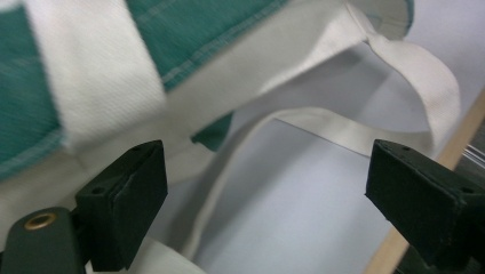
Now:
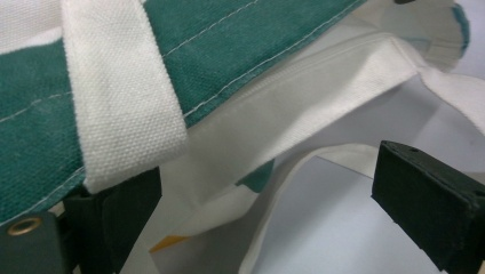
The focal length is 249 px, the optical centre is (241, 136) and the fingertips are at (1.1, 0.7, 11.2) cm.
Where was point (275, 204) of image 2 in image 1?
[232, 163]
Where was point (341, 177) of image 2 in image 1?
[299, 139]
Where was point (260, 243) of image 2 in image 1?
[216, 199]
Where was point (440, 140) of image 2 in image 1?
[387, 108]
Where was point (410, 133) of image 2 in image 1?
[361, 99]
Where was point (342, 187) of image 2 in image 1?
[299, 148]
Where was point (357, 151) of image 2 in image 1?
[314, 114]
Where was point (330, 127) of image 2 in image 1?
[286, 86]
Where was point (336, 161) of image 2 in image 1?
[295, 124]
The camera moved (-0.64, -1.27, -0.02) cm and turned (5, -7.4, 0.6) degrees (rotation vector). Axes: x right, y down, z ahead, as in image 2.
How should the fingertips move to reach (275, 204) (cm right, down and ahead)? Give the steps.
Match in image 1: (232, 163)
Lens distortion: small
With the camera's turn undone = (232, 163) rotated by (-5, 7.4, -0.6) degrees = (265, 185)
Parallax in y = 185 - 204 = -19 px
Pixels from centre = 185 - 136 = 49 px
Depth = (focal length * move down - pixels from centre * move ahead) / parallax = (249 * (-1.27) - 49 * (-0.02)) / (-19) = (-316.23 - (-0.98)) / (-19) = -315.25 / (-19) = 16.6 cm
Right of the camera = (x - centre x) * depth / focal length = (275 - 241) * 16.6 / 249 = 2.3 cm
Down from the camera = (y - centre y) * depth / focal length = (204 - 136) * 16.6 / 249 = 4.5 cm
From the fingertips = (right, down, depth) - fingertips = (2.3, 4.5, 16.6) - (1.1, 0.7, 11.2) = (1.2, 3.8, 5.4) cm
Between the fingers? no
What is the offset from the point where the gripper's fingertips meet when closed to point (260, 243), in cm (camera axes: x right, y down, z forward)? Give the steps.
Match in image 1: (216, 199)
Lens distortion: small, but the point shifts too little to triangulate reliably
Depth by eye ~ 15.1 cm
Right of the camera = (x - centre x) * depth / focal length = (260 - 241) * 15.1 / 249 = 1.2 cm
Down from the camera = (y - centre y) * depth / focal length = (243 - 136) * 15.1 / 249 = 6.5 cm
From the fingertips = (right, down, depth) - fingertips = (1.2, 6.5, 15.1) - (1.1, 0.7, 11.2) = (0.1, 5.8, 3.9) cm
Between the fingers? no
